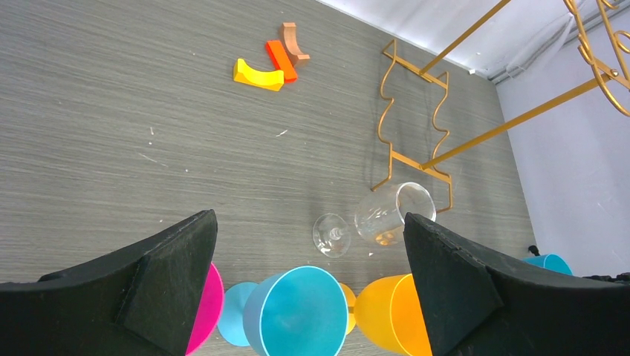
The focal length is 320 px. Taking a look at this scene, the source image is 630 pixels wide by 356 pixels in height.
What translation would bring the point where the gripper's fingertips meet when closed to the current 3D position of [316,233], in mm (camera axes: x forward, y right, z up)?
(335, 5, -65)

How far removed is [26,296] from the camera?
0.052 m

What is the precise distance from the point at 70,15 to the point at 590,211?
103.2cm

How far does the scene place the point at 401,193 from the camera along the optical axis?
1.192 ft

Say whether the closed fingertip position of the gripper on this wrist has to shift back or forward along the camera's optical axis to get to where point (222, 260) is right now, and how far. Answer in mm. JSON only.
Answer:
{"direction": "forward", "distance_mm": 256}

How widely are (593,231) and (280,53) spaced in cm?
77.9

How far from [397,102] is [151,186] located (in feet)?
1.654

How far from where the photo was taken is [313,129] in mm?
545

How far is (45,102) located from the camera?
1.198 ft

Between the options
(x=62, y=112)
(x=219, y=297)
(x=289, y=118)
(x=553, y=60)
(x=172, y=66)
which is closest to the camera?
(x=219, y=297)

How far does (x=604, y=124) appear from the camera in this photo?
72.1 cm

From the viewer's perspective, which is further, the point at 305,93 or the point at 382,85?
the point at 382,85

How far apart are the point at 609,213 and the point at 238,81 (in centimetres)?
82.0

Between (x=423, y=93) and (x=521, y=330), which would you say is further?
(x=423, y=93)

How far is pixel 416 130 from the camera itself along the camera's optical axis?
2.244ft

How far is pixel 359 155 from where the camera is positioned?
57.9 cm

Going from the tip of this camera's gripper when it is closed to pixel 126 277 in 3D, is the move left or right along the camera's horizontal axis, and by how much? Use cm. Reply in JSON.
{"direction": "left", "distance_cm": 4.3}

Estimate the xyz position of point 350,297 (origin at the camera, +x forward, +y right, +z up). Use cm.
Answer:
(47.4, 5.2, -17.6)

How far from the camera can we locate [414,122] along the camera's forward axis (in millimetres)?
689

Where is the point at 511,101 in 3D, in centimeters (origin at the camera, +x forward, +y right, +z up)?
(91.3, 56.5, 22.3)

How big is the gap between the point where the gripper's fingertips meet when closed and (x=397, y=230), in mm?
228

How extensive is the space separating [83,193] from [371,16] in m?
0.658

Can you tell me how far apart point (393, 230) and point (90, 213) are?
0.337m

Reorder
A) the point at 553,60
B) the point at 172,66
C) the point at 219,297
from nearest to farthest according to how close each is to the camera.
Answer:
1. the point at 219,297
2. the point at 172,66
3. the point at 553,60

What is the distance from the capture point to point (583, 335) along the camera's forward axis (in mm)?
55

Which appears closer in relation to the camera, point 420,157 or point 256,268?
point 256,268

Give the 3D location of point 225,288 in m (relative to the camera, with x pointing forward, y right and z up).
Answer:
(0.397, -0.111, -0.136)
